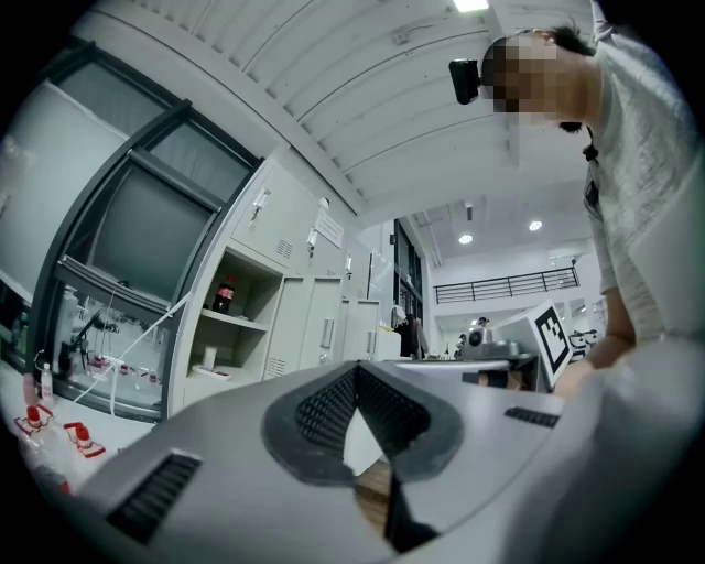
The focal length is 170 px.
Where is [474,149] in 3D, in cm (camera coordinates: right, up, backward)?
(113.7, 125.2, -110.5)

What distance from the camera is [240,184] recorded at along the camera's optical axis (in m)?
1.136

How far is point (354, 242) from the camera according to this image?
3.542ft

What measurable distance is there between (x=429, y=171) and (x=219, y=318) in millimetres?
2078

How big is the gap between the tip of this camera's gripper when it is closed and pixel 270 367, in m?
0.551

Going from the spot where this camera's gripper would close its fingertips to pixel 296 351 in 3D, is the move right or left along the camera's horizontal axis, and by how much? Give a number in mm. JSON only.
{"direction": "left", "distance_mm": 192}

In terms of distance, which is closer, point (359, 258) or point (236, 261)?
point (236, 261)

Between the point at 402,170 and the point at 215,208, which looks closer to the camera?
the point at 215,208

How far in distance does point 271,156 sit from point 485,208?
16.827 feet

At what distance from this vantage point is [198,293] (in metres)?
0.371

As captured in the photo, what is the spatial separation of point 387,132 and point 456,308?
6095 mm

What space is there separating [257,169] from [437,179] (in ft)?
6.032

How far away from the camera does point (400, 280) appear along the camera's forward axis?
398.0cm

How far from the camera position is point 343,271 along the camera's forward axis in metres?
0.946

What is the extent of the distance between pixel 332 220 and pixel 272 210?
0.378 meters

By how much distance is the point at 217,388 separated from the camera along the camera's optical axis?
13.39 inches

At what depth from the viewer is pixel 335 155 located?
4.996 feet

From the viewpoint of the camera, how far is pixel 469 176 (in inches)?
53.26

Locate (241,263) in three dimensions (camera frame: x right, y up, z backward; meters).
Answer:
(-0.493, 0.079, -0.651)

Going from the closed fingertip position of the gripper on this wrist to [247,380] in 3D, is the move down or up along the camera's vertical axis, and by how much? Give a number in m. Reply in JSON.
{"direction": "down", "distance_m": 0.303}

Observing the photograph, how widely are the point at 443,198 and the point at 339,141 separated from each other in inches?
49.30

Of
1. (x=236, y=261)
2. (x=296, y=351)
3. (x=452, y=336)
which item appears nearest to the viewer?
(x=296, y=351)

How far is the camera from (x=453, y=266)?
606.3cm

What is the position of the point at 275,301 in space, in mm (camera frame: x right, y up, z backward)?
(-315, -80, -636)

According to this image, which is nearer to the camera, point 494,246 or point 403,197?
point 403,197

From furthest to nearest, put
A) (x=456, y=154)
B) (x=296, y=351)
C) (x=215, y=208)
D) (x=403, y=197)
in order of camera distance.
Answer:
(x=403, y=197), (x=456, y=154), (x=215, y=208), (x=296, y=351)

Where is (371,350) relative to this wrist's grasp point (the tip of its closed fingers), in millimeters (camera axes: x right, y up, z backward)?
(73, -254, -592)
